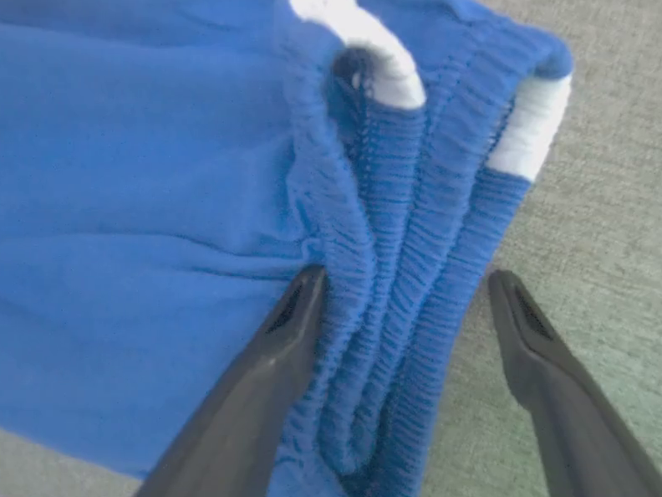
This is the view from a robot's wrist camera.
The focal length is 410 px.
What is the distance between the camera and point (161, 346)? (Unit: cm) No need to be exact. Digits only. 13
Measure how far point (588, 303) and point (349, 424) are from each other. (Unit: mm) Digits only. 65
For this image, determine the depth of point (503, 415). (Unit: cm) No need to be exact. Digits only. 10
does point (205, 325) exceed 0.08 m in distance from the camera Yes
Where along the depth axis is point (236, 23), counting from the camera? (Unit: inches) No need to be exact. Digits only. 4
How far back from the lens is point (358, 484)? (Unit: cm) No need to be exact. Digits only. 11
